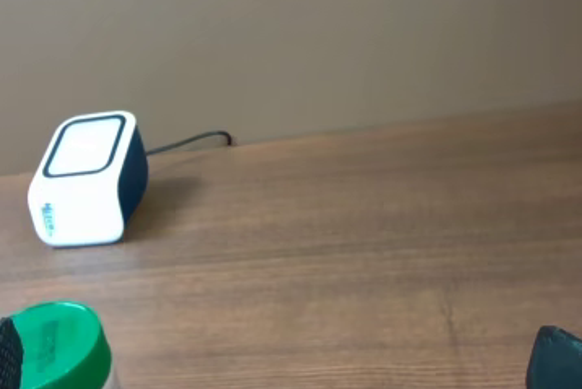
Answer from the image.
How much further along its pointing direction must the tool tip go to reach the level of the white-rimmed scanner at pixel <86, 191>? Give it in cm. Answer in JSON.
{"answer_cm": 34.5}

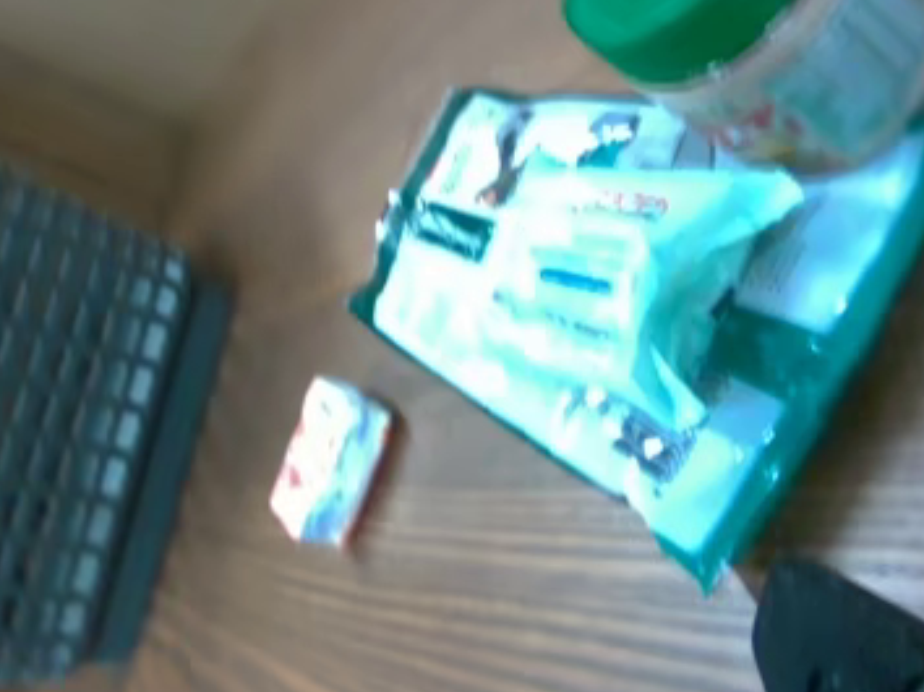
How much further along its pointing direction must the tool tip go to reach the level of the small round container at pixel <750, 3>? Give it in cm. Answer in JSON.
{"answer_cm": 12.5}

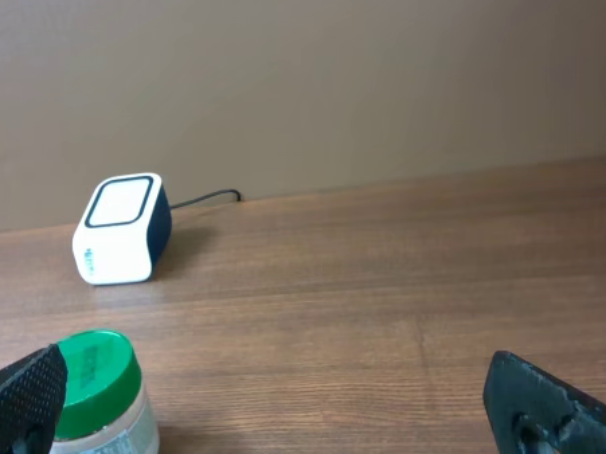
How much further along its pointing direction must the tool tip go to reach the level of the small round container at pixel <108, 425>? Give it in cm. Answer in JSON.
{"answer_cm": 9.4}

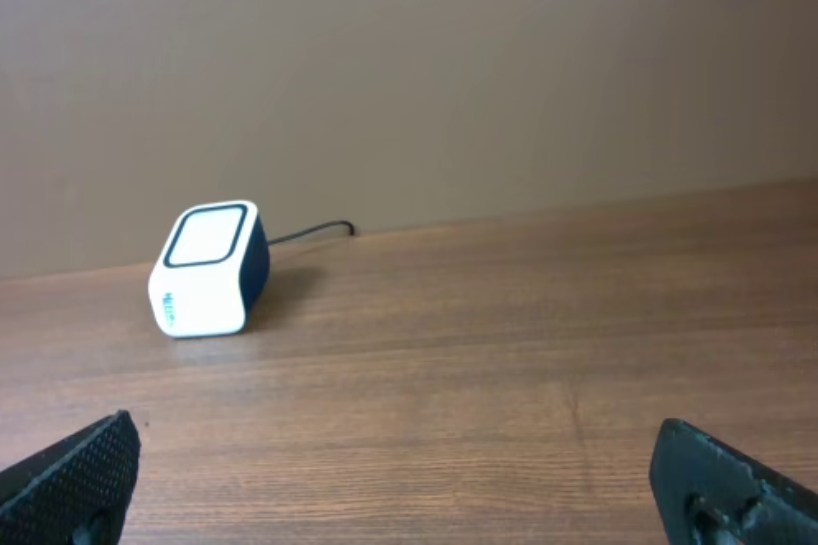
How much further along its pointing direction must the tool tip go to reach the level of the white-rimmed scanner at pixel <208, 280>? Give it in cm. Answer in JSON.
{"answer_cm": 34.6}

